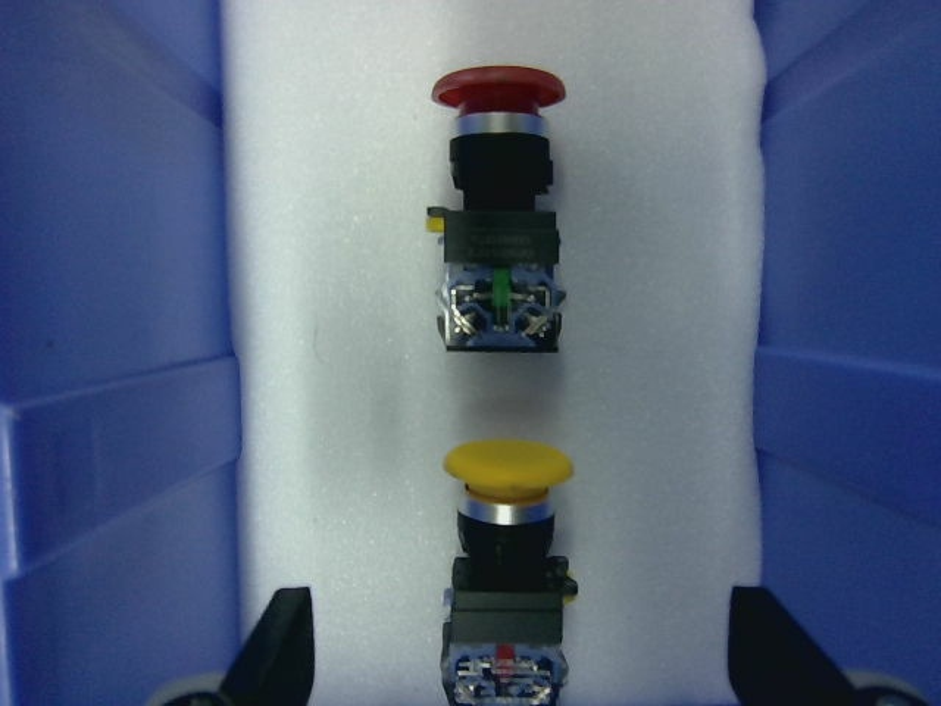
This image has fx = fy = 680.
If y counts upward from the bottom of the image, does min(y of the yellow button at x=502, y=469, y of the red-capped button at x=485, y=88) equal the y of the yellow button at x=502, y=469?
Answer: yes
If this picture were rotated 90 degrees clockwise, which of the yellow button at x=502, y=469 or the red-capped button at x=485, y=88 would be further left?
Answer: the yellow button
